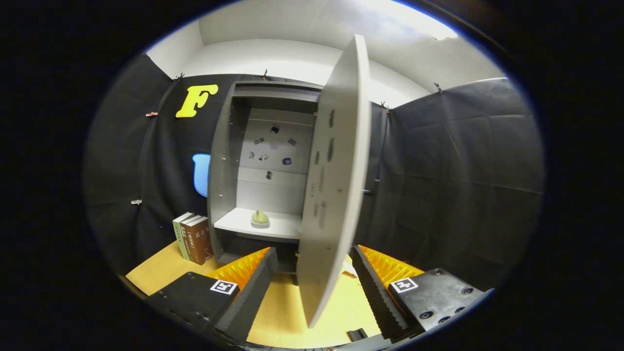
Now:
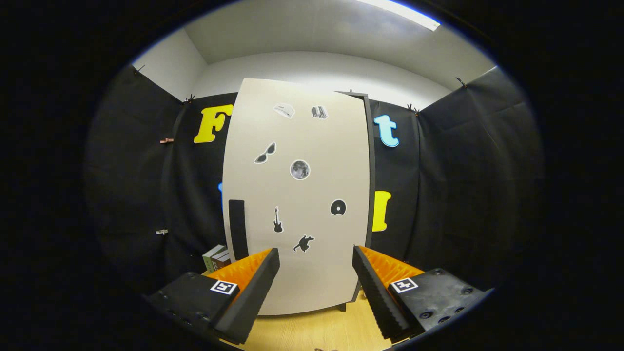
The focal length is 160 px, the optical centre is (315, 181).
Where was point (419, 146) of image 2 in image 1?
[384, 140]
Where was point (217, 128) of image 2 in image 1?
[199, 105]
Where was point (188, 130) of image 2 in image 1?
[173, 105]
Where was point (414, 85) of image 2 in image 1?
[397, 85]
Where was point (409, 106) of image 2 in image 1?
[382, 103]
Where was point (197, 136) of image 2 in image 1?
[179, 111]
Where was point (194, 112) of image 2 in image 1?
[181, 89]
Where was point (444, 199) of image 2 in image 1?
[399, 191]
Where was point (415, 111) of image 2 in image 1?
[386, 108]
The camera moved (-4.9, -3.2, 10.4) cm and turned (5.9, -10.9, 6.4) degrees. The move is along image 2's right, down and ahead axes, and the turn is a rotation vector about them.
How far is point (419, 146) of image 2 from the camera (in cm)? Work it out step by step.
In image 1: (384, 140)
Lens distortion: too large to triangulate
Estimated depth ≈ 105.7 cm
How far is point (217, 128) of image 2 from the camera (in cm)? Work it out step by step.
In image 1: (199, 105)
Lens distortion: too large to triangulate
Estimated depth ≈ 87.4 cm
